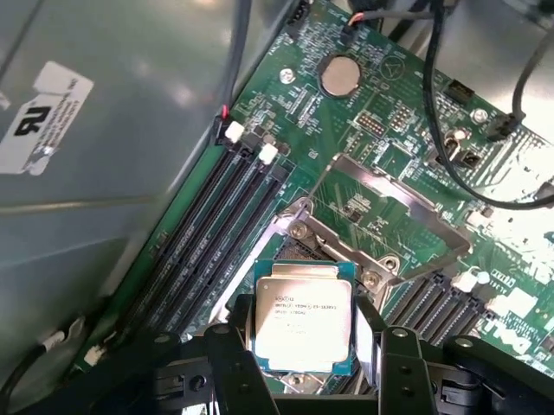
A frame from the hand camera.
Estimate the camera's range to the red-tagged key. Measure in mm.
can't see any red-tagged key

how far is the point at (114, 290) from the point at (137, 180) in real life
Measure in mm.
92 millimetres

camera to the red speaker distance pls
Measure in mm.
red speaker not found

